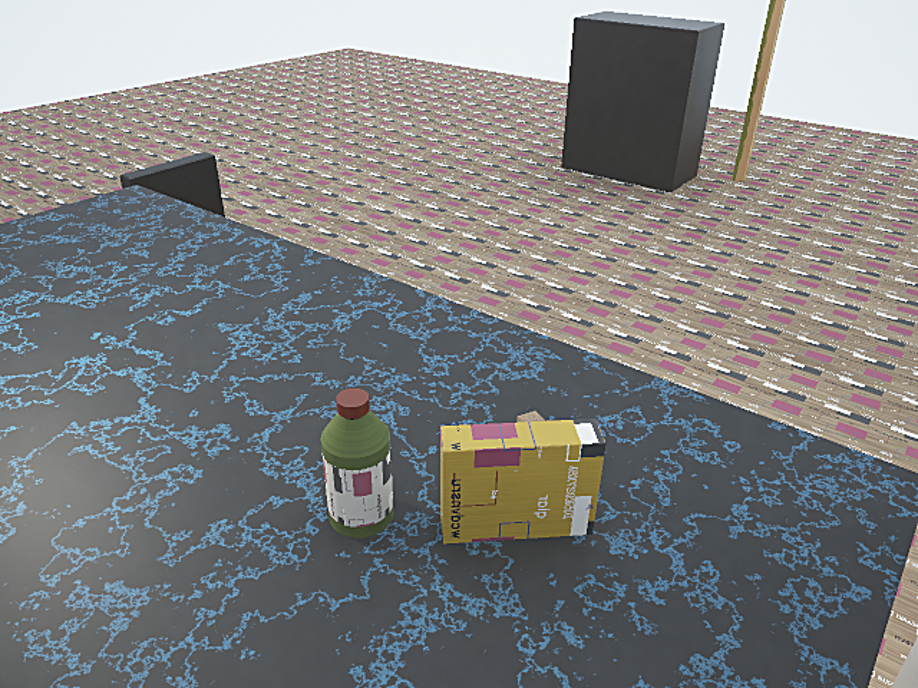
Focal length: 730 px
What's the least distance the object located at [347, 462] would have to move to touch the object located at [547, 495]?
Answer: Around 0.05 m.
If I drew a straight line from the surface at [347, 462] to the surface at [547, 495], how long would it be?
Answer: Around 0.19 m.
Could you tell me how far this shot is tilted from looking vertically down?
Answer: Around 59 degrees.
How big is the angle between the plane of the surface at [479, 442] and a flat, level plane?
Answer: Around 1 degree.
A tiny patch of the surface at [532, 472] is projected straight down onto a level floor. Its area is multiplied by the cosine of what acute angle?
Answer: Around 90 degrees.
